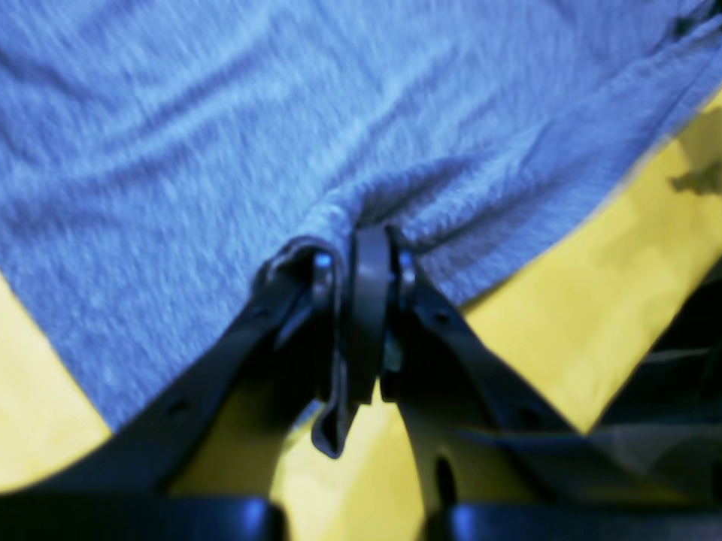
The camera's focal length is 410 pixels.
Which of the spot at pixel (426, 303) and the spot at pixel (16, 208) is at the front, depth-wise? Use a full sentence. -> The spot at pixel (426, 303) and the spot at pixel (16, 208) differ in depth, and the closer of them is the spot at pixel (426, 303).
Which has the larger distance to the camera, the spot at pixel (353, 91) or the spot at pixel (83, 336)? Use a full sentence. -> Seen from the camera, of the spot at pixel (353, 91) and the spot at pixel (83, 336) the further one is the spot at pixel (353, 91).
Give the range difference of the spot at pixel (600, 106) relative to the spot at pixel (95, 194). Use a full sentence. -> The range offset of the spot at pixel (600, 106) beyond the spot at pixel (95, 194) is 137mm.
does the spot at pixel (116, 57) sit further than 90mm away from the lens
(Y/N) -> Y
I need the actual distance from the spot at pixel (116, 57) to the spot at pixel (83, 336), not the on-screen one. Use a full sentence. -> Measured in 3D, the distance from the spot at pixel (116, 57) to the spot at pixel (83, 336) is 143mm.
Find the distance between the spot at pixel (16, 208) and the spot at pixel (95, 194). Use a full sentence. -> distance from the spot at pixel (16, 208) to the spot at pixel (95, 194) is roughly 31mm
